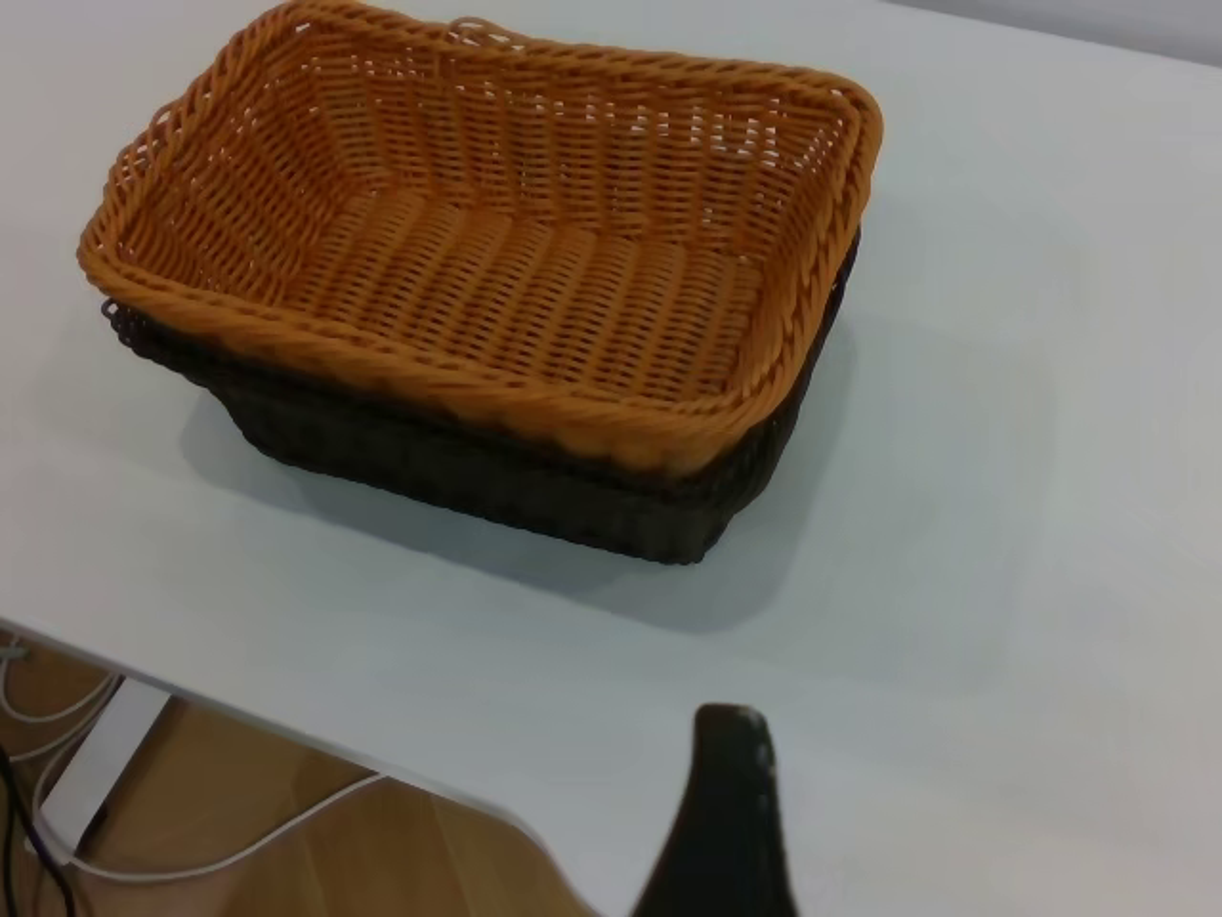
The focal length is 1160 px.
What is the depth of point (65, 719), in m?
1.39
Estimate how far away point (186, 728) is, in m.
1.37
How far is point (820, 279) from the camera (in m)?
0.43
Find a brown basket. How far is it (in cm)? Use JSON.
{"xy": [499, 270], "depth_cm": 56.8}
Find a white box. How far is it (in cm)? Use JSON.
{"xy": [86, 763], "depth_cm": 133.5}
